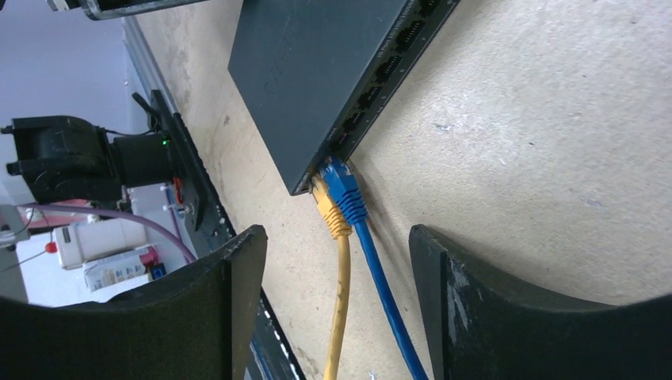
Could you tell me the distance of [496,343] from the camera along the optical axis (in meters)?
0.07

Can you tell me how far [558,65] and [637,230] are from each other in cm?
5.0

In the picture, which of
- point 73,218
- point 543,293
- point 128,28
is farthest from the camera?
point 73,218

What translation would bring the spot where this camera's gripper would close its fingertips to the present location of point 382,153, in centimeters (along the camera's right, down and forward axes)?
(2.1, -4.5, 1.3)

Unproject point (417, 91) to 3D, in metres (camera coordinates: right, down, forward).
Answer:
(0.030, -0.042, 0.139)

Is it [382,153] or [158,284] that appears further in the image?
[382,153]

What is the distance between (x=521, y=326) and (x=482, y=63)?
8.9 centimetres

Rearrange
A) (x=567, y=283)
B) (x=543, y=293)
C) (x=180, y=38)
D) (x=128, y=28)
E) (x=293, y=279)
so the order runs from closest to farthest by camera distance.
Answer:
(x=543, y=293) < (x=567, y=283) < (x=293, y=279) < (x=180, y=38) < (x=128, y=28)

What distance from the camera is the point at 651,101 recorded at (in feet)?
0.28

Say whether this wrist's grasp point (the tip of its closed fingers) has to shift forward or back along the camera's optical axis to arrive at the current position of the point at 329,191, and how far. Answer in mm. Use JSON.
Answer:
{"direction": "forward", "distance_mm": 24}

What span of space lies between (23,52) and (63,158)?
13.45 inches

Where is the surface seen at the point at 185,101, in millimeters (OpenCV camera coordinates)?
(-180, -107, 393)

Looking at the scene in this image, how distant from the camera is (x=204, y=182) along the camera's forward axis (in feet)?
1.26

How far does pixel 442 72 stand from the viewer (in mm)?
128

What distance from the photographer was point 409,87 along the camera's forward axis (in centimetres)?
14.1

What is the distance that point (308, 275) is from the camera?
0.24m

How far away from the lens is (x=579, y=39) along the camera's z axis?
0.304 ft

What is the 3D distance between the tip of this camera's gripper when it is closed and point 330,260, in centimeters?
6.8

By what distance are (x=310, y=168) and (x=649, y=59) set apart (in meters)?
0.13

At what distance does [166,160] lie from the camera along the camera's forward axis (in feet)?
1.36

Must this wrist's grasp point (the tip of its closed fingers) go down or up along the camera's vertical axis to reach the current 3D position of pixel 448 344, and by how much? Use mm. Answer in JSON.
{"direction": "down", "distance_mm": 17}

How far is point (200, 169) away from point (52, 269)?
3.914 feet

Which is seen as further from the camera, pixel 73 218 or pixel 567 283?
pixel 73 218

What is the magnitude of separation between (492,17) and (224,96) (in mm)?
242

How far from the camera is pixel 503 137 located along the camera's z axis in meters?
0.12

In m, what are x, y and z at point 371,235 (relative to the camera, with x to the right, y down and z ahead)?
(0.015, 0.021, 0.179)

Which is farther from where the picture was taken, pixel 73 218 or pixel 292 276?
pixel 73 218
